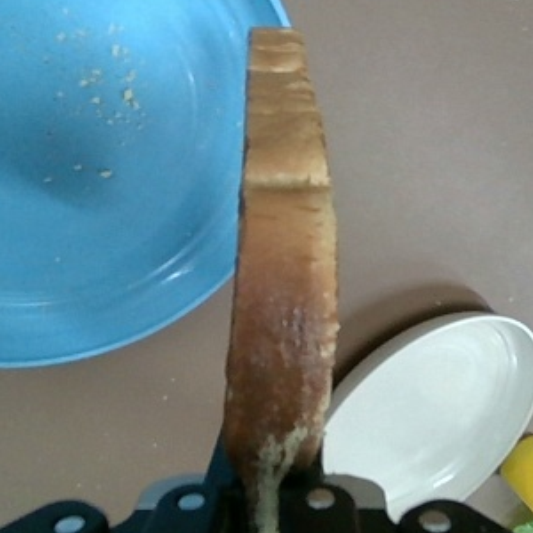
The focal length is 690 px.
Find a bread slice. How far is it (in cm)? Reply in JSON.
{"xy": [283, 322], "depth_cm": 11.9}
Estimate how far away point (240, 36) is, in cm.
28.1
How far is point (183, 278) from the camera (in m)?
0.32
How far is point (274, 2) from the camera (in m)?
0.27
